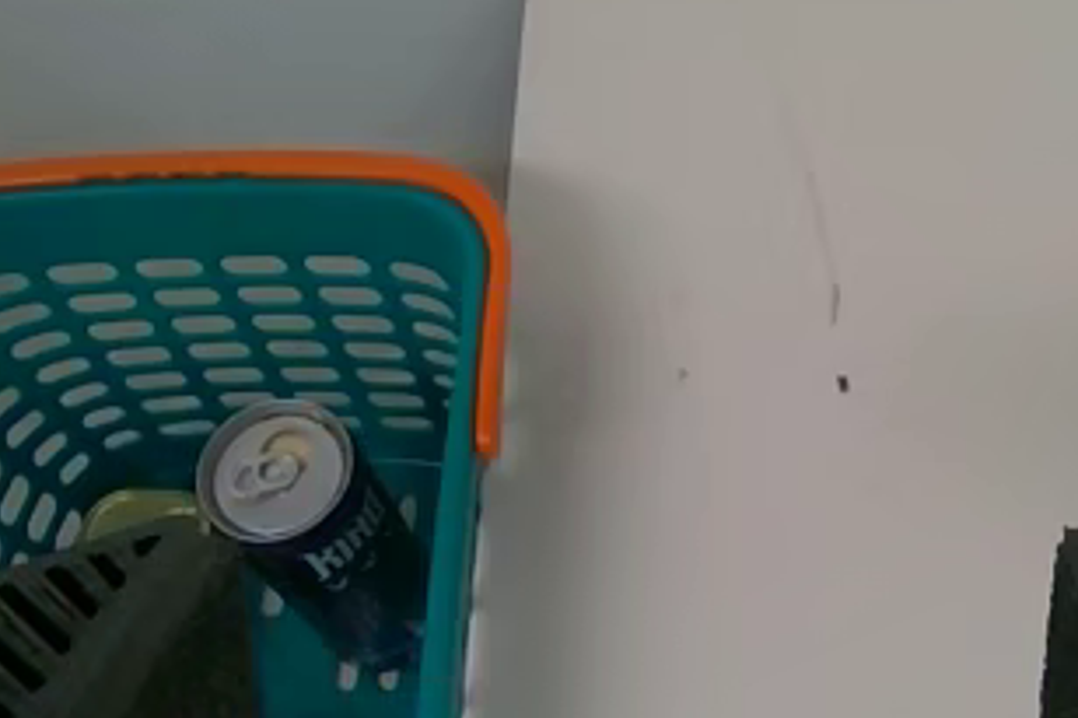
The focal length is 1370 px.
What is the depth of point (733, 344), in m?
0.505
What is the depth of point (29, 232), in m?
0.513
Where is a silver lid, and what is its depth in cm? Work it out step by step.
Location: (278, 460)
Opposite edges: (197, 471), (348, 471)
Apparent span = 348 - 197 = 151 px
Actual span ≈ 5.4 cm
Depth = focal length * actual span / apparent span = 1370 * 5.4 / 151 = 49.0 cm
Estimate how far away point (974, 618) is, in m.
0.456
